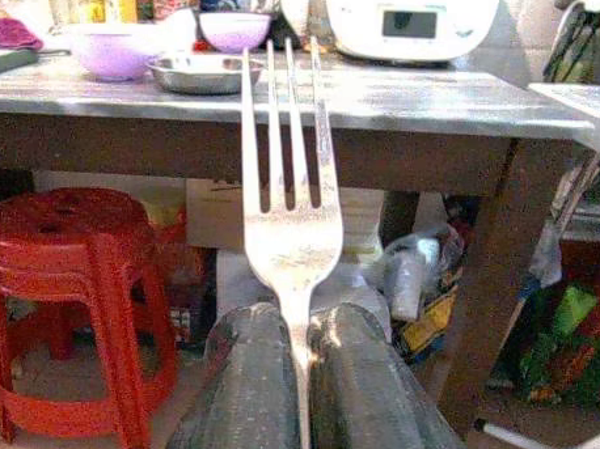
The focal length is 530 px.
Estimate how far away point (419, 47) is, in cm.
89.3
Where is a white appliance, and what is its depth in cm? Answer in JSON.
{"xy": [377, 25], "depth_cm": 90.9}
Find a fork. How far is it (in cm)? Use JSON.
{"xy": [294, 246], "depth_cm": 11.9}
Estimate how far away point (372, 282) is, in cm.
117.3
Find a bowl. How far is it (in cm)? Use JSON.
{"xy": [232, 32], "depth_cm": 100.2}
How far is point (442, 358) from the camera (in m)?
0.83
